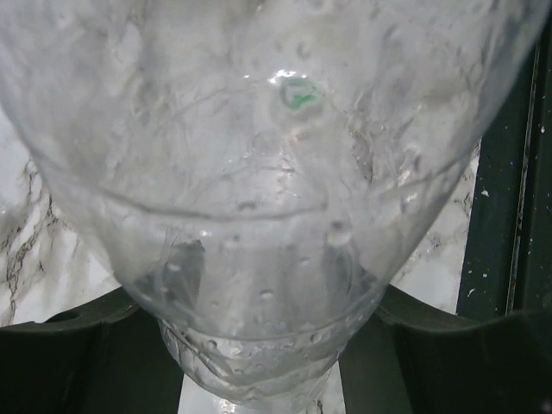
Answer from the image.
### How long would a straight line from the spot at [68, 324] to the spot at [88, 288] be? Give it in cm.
approximately 19.8cm

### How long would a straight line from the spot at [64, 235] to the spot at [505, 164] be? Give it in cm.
approximately 32.7cm

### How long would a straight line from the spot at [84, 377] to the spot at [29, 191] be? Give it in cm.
approximately 26.0cm

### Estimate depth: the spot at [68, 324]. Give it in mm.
approximately 67mm

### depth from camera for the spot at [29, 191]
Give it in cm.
approximately 26.1cm

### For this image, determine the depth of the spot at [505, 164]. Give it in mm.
approximately 239mm

